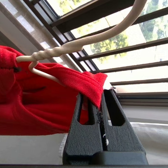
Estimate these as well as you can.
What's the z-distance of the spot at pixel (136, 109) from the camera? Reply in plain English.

It's 119.7 cm away.

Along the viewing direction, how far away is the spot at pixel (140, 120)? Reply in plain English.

Somewhere near 114.3 cm.

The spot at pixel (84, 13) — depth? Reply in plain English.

70.3 cm or so.

